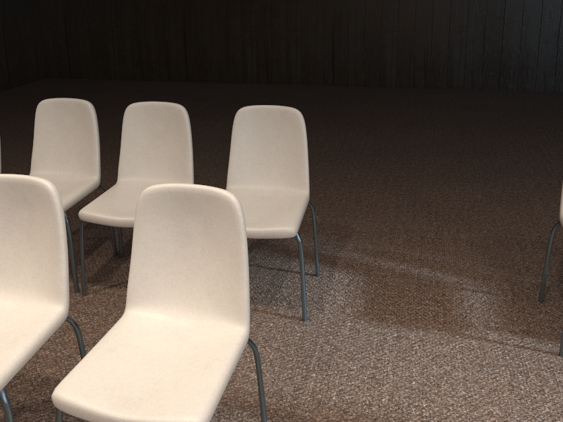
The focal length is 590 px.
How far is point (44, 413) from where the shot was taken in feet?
7.56

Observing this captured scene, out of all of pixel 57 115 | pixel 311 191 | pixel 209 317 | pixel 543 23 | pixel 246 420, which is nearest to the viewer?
pixel 209 317

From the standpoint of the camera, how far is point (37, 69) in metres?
8.67

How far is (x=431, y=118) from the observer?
20.4 feet

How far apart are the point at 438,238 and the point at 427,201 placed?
574 mm

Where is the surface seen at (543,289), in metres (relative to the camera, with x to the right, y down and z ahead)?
(1.24, 0.36, 2.92)

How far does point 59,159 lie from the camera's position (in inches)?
130

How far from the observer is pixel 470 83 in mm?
7517

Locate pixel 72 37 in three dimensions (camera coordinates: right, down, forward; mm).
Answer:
(-3155, -2593, 8534)

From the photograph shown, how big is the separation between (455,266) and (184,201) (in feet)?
6.11

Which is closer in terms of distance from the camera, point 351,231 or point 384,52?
point 351,231

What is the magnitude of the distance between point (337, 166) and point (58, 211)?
3.09 m

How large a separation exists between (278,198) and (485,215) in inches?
63.5

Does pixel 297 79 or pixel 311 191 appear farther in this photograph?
pixel 297 79

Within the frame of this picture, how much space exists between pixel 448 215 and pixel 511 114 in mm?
2952

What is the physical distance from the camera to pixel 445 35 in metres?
7.35

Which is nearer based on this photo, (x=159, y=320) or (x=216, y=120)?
(x=159, y=320)

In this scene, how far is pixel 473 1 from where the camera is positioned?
711 cm

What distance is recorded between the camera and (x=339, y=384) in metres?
2.44

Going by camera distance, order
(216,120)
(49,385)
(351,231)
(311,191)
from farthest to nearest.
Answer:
(216,120) > (311,191) > (351,231) > (49,385)

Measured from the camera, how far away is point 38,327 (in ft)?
6.42

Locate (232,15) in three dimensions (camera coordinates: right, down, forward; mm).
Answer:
(-683, -2687, 7861)

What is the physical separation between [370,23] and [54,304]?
6394 millimetres
